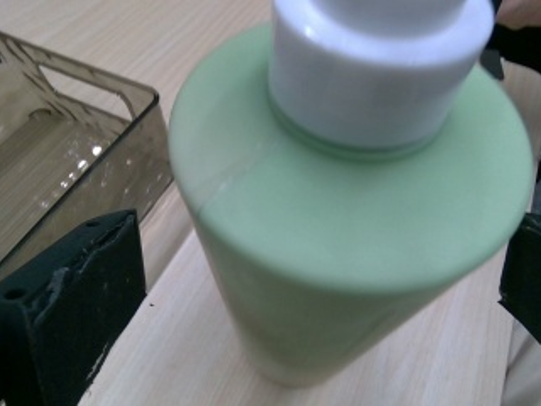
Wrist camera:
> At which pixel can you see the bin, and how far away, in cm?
[102, 80], 24.8 centimetres
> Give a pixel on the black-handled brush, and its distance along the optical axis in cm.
This image doesn't seem to have a black-handled brush in it.
